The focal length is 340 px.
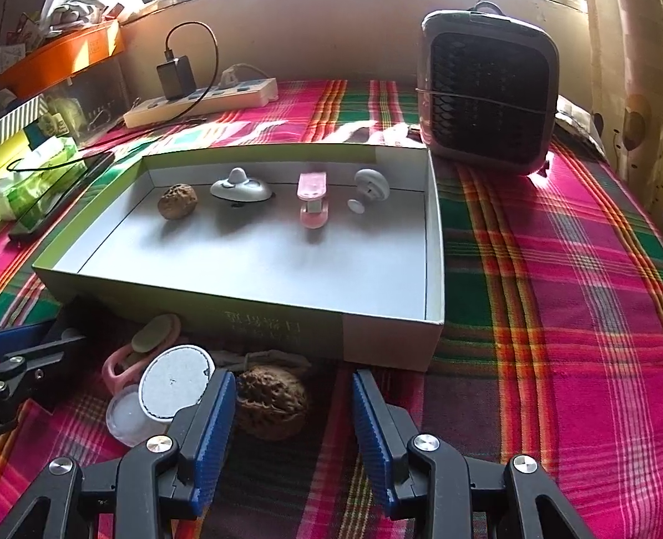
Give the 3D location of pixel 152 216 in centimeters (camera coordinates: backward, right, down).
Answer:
(-24.5, -14.2, -4.5)

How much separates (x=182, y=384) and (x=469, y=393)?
0.390ft

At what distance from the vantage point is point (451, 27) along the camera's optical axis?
197 mm

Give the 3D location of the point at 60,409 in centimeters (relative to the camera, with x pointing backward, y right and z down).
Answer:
(-13.0, -14.5, 7.5)

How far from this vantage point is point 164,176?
0.271 meters

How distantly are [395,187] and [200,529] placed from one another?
235 millimetres

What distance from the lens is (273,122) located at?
14.43 inches

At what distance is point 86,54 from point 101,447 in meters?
0.629

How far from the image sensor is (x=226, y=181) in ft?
0.751

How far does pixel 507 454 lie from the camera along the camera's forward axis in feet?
0.370

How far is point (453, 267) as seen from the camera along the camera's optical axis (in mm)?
189

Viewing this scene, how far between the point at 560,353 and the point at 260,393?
0.147m

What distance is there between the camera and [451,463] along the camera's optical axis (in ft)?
0.226

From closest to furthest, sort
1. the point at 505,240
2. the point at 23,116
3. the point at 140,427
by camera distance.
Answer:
1. the point at 140,427
2. the point at 505,240
3. the point at 23,116

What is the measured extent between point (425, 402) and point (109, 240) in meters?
0.249

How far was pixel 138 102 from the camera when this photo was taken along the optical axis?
1.918 feet

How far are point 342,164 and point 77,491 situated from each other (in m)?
0.235

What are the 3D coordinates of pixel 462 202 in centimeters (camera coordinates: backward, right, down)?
(-23.5, 9.7, -5.0)

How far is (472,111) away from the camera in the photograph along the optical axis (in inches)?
9.12

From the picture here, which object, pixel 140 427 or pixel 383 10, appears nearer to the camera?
pixel 140 427

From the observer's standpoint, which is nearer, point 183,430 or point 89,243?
point 183,430

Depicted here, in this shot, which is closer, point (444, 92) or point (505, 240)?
point (505, 240)

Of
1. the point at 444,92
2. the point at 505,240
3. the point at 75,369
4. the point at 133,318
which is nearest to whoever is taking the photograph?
the point at 75,369
